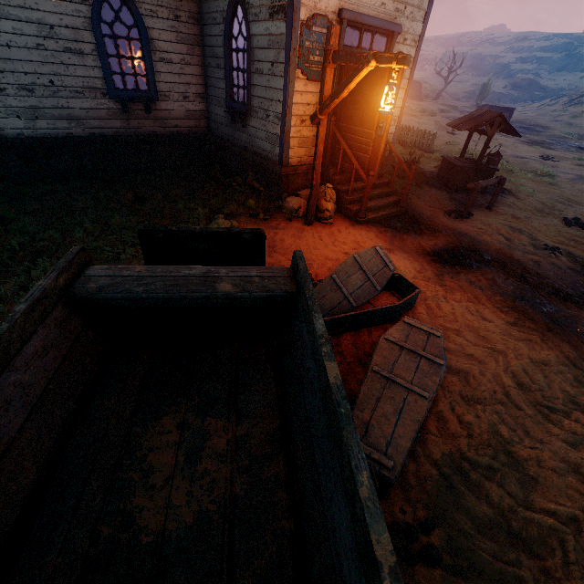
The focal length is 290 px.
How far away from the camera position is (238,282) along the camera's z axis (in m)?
2.07

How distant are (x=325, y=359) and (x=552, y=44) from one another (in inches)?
3826

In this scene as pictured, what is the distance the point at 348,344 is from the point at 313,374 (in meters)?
2.26

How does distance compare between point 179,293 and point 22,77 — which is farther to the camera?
point 22,77

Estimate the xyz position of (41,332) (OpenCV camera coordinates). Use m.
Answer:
(-1.40, 0.23, 1.63)

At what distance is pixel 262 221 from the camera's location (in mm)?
6598

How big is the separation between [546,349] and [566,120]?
41.5 m

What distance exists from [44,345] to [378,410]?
8.22 ft

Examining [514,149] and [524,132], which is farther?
[524,132]

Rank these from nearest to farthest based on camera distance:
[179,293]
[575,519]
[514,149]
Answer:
[179,293]
[575,519]
[514,149]

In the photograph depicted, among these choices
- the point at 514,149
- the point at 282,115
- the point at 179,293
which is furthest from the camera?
the point at 514,149

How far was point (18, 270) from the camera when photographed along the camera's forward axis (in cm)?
419

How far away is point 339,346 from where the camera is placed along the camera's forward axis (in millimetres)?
3766

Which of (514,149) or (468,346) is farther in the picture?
(514,149)

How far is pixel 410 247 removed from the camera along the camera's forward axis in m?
6.19

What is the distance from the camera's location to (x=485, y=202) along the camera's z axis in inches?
365

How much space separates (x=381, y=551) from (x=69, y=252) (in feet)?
7.72

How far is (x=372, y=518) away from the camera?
93 cm

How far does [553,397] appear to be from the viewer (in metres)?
3.41

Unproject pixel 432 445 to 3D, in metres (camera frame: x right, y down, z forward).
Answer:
(1.32, 1.45, 2.75)

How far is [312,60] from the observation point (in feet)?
19.1

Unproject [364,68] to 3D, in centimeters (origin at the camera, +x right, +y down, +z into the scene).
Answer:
(107, -329, 430)

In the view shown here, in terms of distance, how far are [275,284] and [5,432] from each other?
5.20 ft
